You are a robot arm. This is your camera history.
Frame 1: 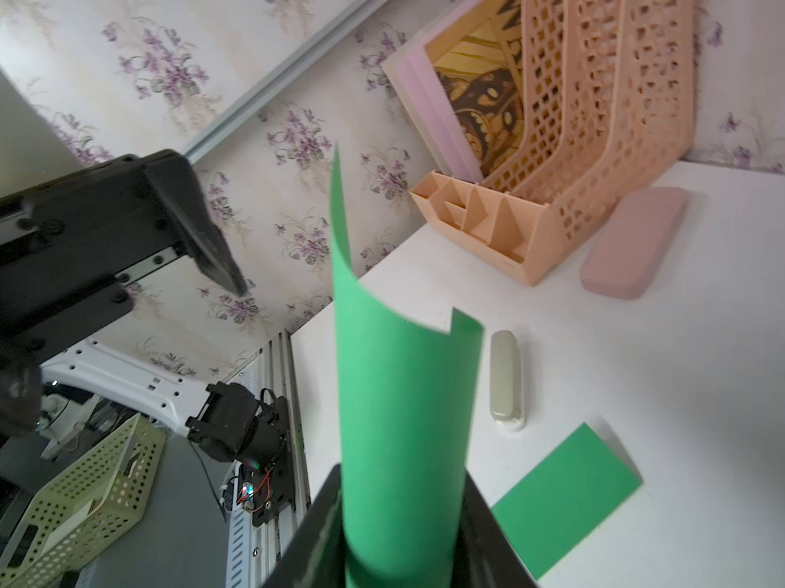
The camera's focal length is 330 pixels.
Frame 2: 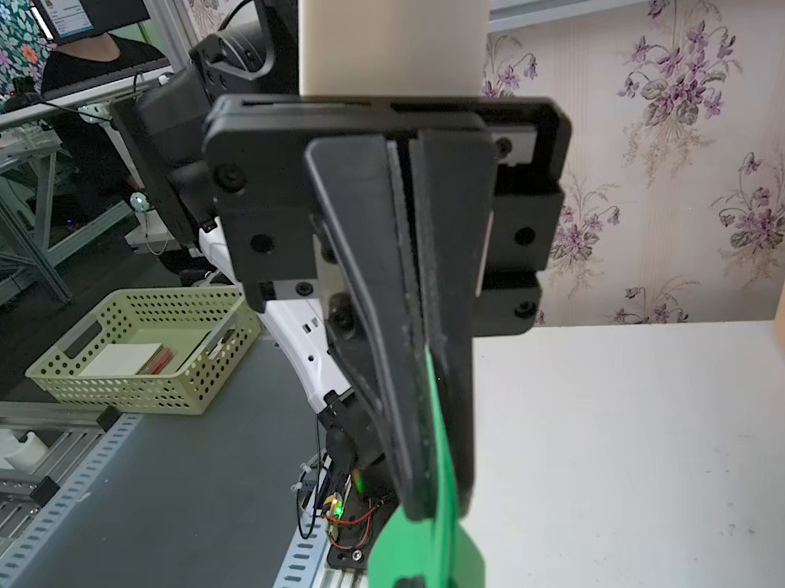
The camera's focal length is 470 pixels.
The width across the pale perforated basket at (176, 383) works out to 0.32 meters.
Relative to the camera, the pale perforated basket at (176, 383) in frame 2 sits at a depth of 0.66 meters.
